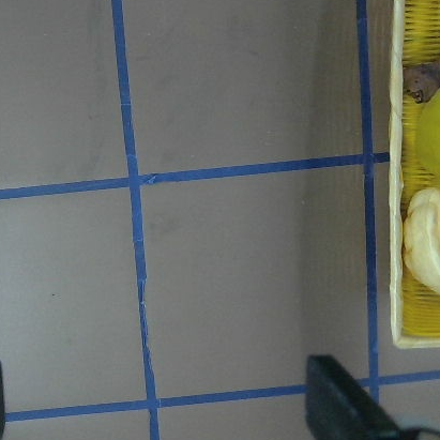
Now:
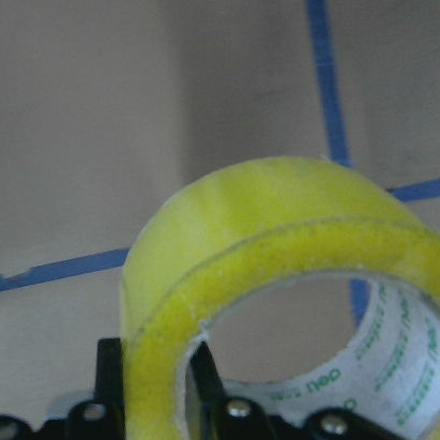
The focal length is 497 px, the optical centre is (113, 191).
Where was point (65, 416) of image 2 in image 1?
on the gripper
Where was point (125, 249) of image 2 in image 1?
[12, 189]
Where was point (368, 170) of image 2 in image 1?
[144, 163]
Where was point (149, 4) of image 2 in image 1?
[39, 65]
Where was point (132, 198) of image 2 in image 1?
[20, 162]
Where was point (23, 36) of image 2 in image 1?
out of view
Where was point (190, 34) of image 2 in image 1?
[57, 82]
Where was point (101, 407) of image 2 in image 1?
on the gripper
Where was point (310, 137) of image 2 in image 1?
[115, 142]
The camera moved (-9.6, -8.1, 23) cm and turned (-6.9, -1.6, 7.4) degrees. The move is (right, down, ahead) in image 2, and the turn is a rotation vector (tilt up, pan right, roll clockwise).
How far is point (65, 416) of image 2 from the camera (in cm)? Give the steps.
In image 1: it moves with the camera, so can't triangulate
Depth ~ 11.2 cm
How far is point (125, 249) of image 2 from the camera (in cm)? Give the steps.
In image 1: (12, 189)
Lens distortion: small
Without the rotation = (12, 189) rotated by (6.9, 1.6, -7.4) degrees = (22, 141)
Disparity in y = 141 - 249 = -108 px
Pixels from centre = 141 - 191 = -50 px
Depth = (focal length * move down - pixels from centre * move ahead) / disparity = (497 * (-8.1) - (-50) * 23) / (-108) = (-4025.7 - (-1150)) / (-108) = -2875.7 / (-108) = 26.6 cm
